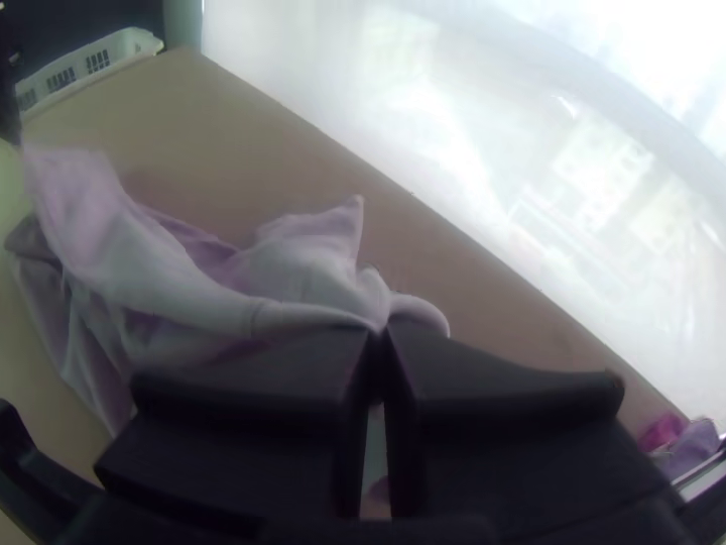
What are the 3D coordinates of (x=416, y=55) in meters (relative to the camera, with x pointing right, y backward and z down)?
(0.091, -0.511, -0.375)

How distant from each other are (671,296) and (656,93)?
0.32m

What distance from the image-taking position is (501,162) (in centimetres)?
51.2

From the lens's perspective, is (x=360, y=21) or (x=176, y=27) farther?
(x=176, y=27)

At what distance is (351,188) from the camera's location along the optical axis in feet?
1.29

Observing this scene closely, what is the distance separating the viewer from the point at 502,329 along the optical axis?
1.040ft

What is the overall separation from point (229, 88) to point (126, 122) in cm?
18.6

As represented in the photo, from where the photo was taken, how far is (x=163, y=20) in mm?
1117

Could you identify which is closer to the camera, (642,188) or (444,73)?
(642,188)

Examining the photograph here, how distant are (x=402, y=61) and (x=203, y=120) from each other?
0.36 metres

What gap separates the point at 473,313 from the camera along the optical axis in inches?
12.74

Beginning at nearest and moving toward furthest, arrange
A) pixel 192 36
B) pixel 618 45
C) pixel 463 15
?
1. pixel 618 45
2. pixel 463 15
3. pixel 192 36

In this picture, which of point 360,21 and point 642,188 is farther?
point 360,21

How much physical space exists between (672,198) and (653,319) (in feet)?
0.68

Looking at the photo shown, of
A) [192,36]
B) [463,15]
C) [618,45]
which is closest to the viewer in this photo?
[618,45]

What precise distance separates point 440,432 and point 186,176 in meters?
0.42

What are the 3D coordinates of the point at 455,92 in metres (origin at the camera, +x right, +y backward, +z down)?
(0.153, -0.506, -0.297)

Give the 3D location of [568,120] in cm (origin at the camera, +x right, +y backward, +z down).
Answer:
(30.4, -41.1, -21.8)

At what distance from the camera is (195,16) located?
2.944 ft

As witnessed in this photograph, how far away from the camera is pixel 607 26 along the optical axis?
0.948ft

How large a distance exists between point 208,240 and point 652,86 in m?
0.58

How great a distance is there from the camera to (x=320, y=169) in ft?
1.33

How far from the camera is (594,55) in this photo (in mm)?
326
